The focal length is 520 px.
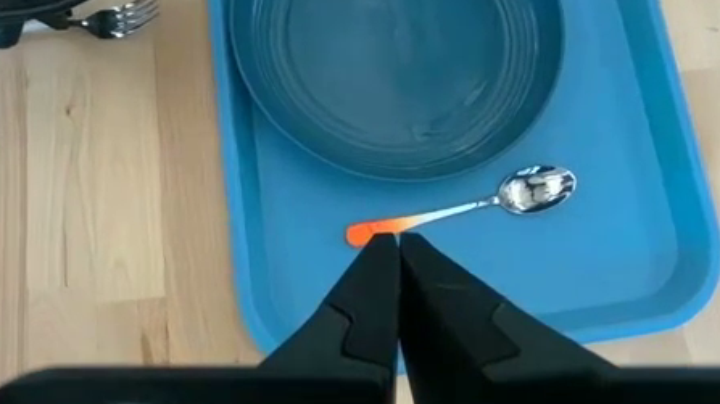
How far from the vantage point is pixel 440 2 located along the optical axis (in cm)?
41.3

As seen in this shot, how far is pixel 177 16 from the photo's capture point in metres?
0.392

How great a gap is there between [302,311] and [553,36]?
0.917ft

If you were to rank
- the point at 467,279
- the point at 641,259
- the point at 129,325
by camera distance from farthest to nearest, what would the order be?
1. the point at 641,259
2. the point at 129,325
3. the point at 467,279

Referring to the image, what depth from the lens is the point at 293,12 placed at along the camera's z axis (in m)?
0.395

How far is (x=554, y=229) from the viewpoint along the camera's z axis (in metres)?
0.402

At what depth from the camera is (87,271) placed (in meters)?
0.356

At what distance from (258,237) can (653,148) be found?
318mm

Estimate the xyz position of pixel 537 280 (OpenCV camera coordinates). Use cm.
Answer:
(13.1, 5.8, 39.4)

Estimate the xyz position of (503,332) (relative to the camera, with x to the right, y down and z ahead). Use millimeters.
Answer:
(19, 17, 70)

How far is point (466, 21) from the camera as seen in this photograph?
41.2cm

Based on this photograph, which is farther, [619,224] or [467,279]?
[619,224]

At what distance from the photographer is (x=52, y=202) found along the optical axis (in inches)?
14.14

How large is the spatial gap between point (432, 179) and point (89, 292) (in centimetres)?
25.2

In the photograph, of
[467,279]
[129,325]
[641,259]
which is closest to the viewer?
[467,279]

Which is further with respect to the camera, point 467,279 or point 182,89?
point 182,89

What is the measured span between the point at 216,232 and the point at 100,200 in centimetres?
8.6

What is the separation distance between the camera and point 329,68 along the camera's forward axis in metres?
0.393

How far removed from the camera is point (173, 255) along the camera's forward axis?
365mm

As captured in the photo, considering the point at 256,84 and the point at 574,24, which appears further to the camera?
the point at 574,24

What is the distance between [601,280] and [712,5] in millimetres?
265

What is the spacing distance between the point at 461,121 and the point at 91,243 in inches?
11.15

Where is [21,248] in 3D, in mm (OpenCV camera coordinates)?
(-235, 33, 352)
